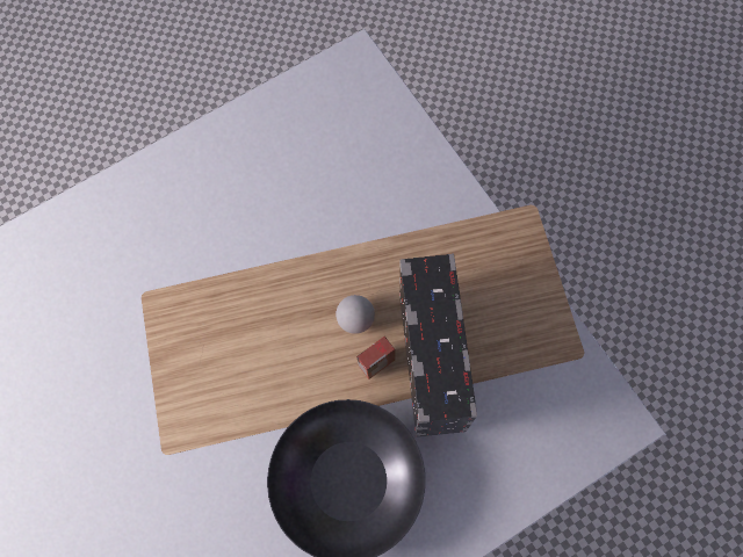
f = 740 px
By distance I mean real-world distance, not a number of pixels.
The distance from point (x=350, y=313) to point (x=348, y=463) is 21 cm.
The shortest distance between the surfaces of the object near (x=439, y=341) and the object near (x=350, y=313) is 4 cm.
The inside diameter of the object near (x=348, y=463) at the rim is 21 cm.
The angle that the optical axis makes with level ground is 71 degrees.
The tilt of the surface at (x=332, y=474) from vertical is 90 degrees.
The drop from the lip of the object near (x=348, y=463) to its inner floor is 5 cm.
